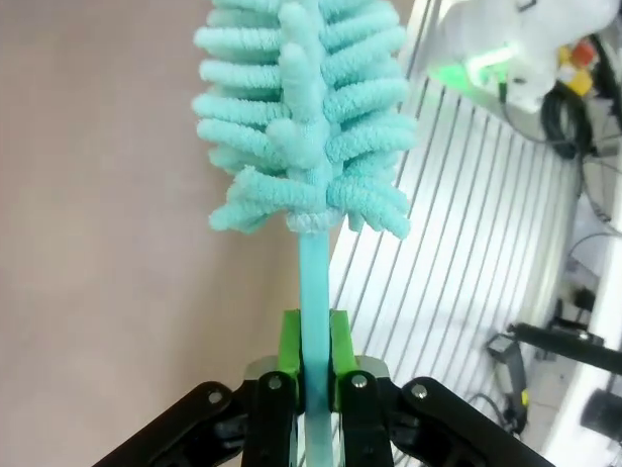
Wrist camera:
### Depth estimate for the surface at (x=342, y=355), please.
120 mm

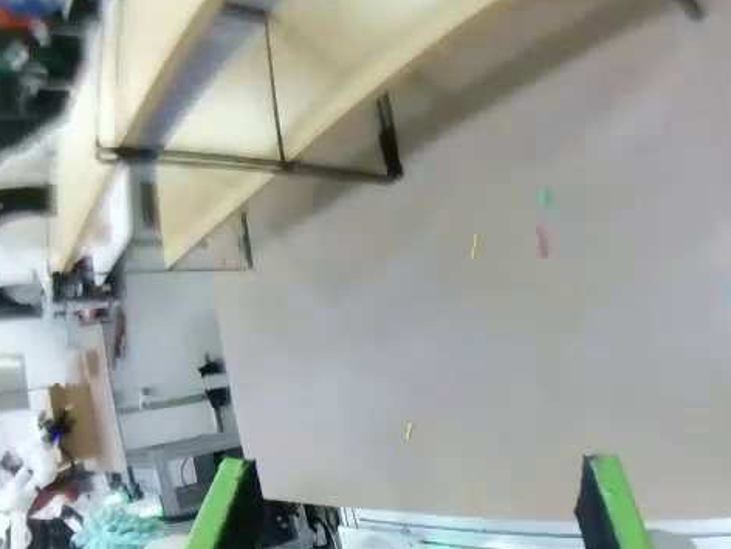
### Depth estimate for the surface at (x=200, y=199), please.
771 mm

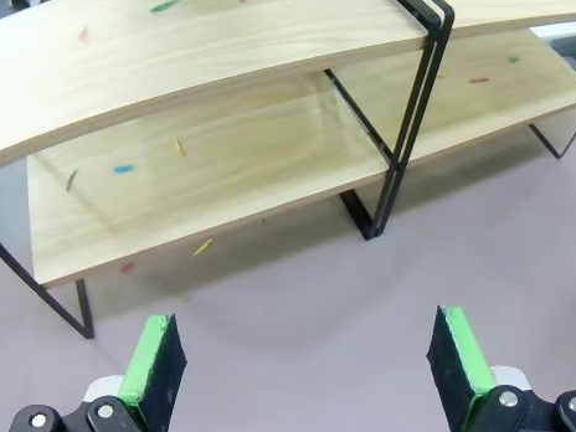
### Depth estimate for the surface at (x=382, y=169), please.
489 mm

